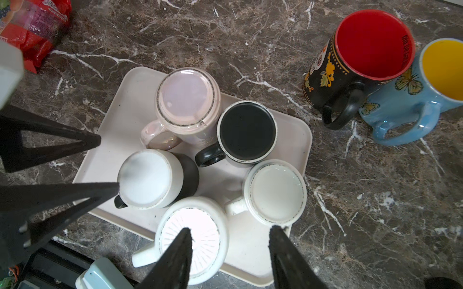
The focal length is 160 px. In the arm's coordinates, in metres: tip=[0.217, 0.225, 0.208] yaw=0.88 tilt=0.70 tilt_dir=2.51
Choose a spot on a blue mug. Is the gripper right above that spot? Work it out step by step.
Blue mug: at (386, 110)
Where the gripper would land: (234, 205)
Error right in the picture ≈ 0.245 m
Error up in the picture ≈ 0.134 m
Picture right, in the arm's axes = (cos(yaw), sin(yaw)) = (cos(0.88), sin(0.88)) = (0.637, 0.771)
Picture up, in the arm's axes = (-sin(yaw), cos(yaw)) = (-0.771, 0.637)
Move = error right × picture right + error up × picture up = 0.245 × (0.637, 0.771) + 0.134 × (-0.771, 0.637) = (0.053, 0.274) m
New position = tip + move = (0.217, 0.225) + (0.053, 0.274) = (0.270, 0.499) m
Distance to move = √(0.053² + 0.274²) = 0.279 m
Lined up (within 0.02 m)? 0.279 ≥ 0.02, so no
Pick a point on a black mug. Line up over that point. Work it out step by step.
Black mug: at (246, 124)
Where the gripper would land: (234, 205)
Error right in the picture ≈ 0.018 m
Error up in the picture ≈ 0.098 m
Picture right, in the arm's axes = (cos(yaw), sin(yaw)) = (cos(0.88), sin(0.88)) = (0.637, 0.771)
Picture up, in the arm's axes = (-sin(yaw), cos(yaw)) = (-0.771, 0.637)
Move = error right × picture right + error up × picture up = 0.018 × (0.637, 0.771) + 0.098 × (-0.771, 0.637) = (-0.064, 0.076) m
New position = tip + move = (0.217, 0.225) + (-0.064, 0.076) = (0.153, 0.301) m
Distance to move = √((-0.064)² + 0.076²) = 0.099 m
Lined up already (within 0.02 m)? 0.099 ≥ 0.02, so no
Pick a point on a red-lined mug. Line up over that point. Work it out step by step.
Red-lined mug: at (367, 54)
Where the gripper would land: (234, 205)
Error right in the picture ≈ 0.224 m
Error up in the picture ≈ 0.224 m
Picture right, in the arm's axes = (cos(yaw), sin(yaw)) = (cos(0.88), sin(0.88)) = (0.637, 0.771)
Picture up, in the arm's axes = (-sin(yaw), cos(yaw)) = (-0.771, 0.637)
Move = error right × picture right + error up × picture up = 0.224 × (0.637, 0.771) + 0.224 × (-0.771, 0.637) = (-0.030, 0.315) m
New position = tip + move = (0.217, 0.225) + (-0.030, 0.315) = (0.187, 0.540) m
Distance to move = √((-0.030)² + 0.315²) = 0.316 m
Lined up already (within 0.02 m)? 0.316 ≥ 0.02, so no
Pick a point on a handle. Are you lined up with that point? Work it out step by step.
Handle: at (380, 128)
Where the gripper would land: (234, 205)
Error right in the picture ≈ 0.252 m
Error up in the picture ≈ 0.113 m
Picture right, in the arm's axes = (cos(yaw), sin(yaw)) = (cos(0.88), sin(0.88)) = (0.637, 0.771)
Picture up, in the arm's axes = (-sin(yaw), cos(yaw)) = (-0.771, 0.637)
Move = error right × picture right + error up × picture up = 0.252 × (0.637, 0.771) + 0.113 × (-0.771, 0.637) = (0.073, 0.266) m
New position = tip + move = (0.217, 0.225) + (0.073, 0.266) = (0.290, 0.491) m
Distance to move = √(0.073² + 0.266²) = 0.276 m
Lined up (within 0.02 m)? 0.276 ≥ 0.02, so no
